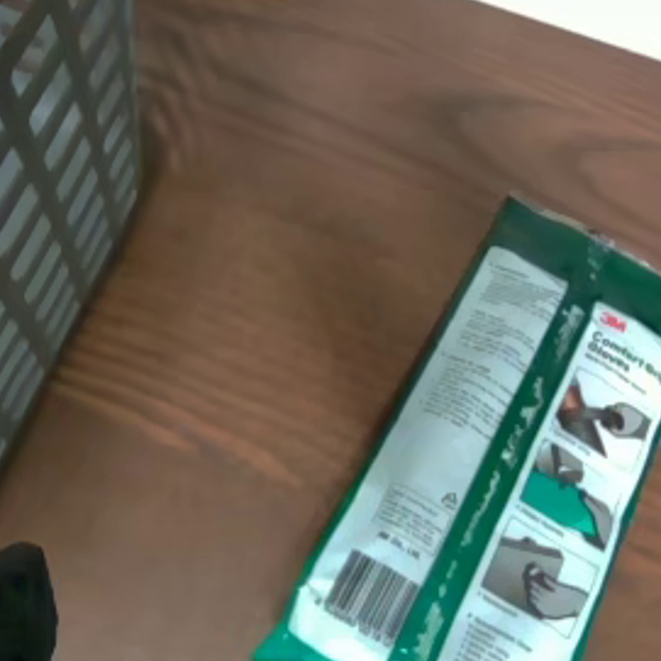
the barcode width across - 3.5cm
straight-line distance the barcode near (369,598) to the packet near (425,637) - 3.1cm
